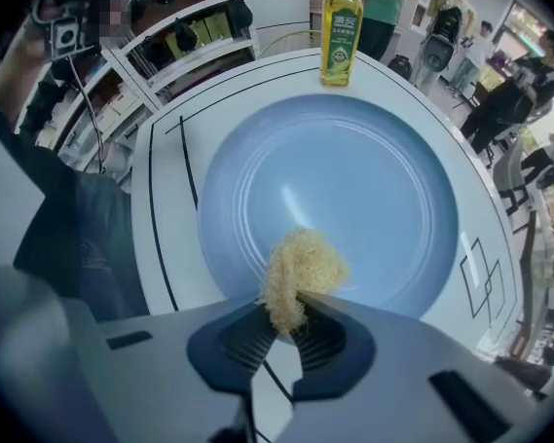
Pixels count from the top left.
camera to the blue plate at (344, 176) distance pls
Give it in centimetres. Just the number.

14

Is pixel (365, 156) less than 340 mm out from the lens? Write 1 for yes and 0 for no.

1

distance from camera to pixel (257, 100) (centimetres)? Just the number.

20

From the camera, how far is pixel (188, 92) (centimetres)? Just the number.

24

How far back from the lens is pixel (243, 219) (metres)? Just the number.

0.14

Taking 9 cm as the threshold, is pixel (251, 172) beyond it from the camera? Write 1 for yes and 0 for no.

1

